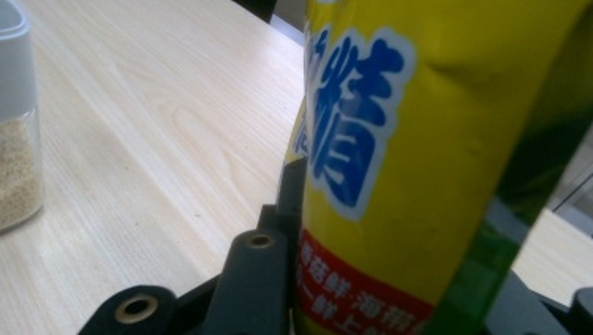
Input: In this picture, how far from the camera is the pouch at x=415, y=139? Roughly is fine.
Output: Close to 5 cm.
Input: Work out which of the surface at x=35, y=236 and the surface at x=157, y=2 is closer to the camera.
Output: That would be the surface at x=35, y=236.
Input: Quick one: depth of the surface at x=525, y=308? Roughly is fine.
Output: I'd estimate 6 cm.
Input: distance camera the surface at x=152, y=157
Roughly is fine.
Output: 25 cm.
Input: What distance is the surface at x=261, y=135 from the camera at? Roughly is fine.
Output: 33 cm or so.
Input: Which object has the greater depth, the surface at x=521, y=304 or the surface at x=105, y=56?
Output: The surface at x=105, y=56 sits farther back.
